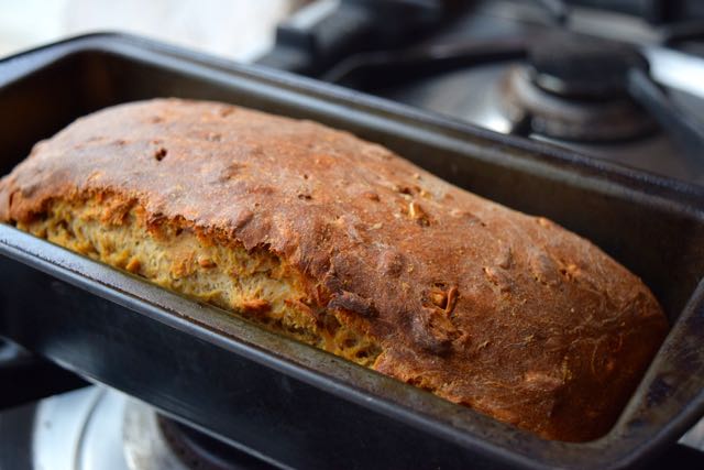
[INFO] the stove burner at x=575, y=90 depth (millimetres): 713
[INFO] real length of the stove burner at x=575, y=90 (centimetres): 8.7
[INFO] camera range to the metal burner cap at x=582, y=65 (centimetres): 71.3
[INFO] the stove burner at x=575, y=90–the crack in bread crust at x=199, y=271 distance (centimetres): 29.1
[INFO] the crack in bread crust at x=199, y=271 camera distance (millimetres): 513
